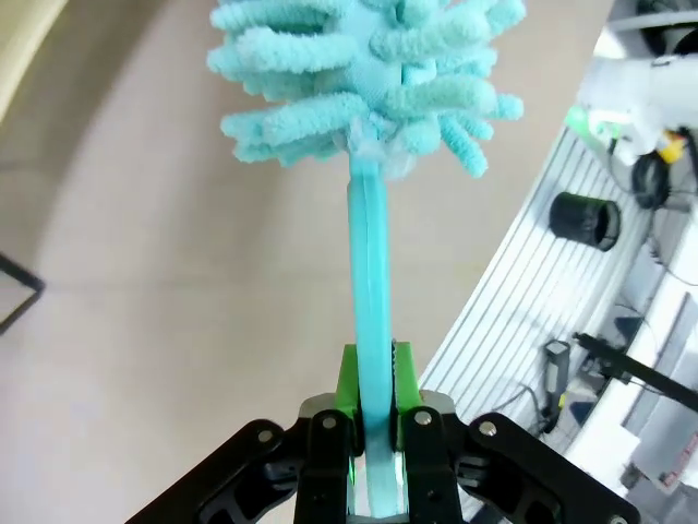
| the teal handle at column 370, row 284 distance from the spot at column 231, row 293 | 24.2 cm. |
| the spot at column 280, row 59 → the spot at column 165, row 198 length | 23.6 cm. |
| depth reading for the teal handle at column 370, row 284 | 10.6 cm. |
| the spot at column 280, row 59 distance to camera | 8.7 cm. |
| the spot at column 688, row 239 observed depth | 64.4 cm. |
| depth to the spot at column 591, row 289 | 69.1 cm. |
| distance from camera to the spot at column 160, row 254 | 29.5 cm. |
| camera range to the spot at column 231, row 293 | 32.3 cm. |
